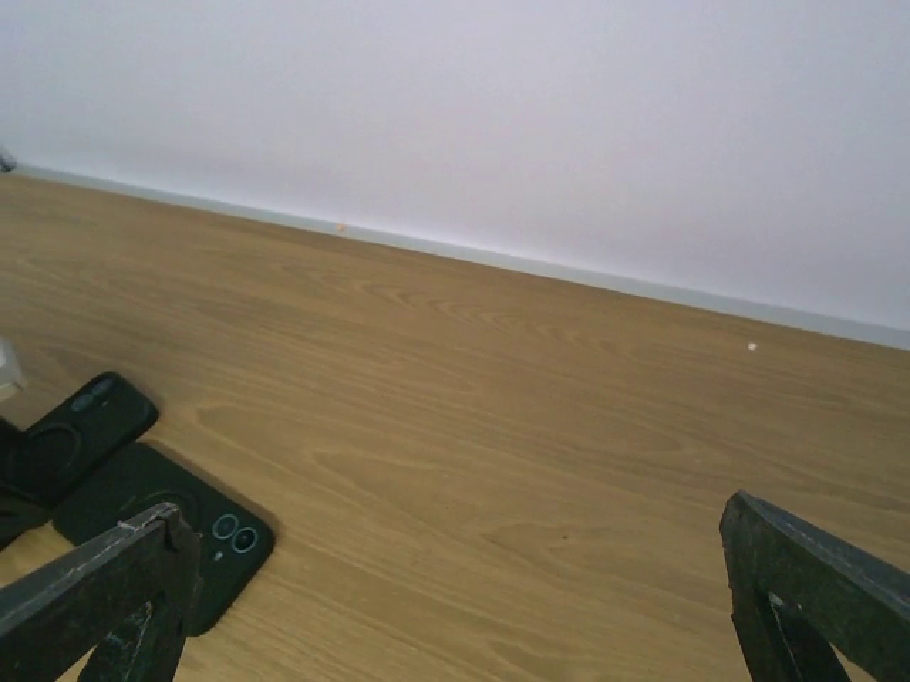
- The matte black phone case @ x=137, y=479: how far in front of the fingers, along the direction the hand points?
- 0.232 metres
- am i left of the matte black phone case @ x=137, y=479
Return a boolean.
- False
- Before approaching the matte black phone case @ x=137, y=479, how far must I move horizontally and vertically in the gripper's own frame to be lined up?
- 0.224 metres left, then 0.184 metres down
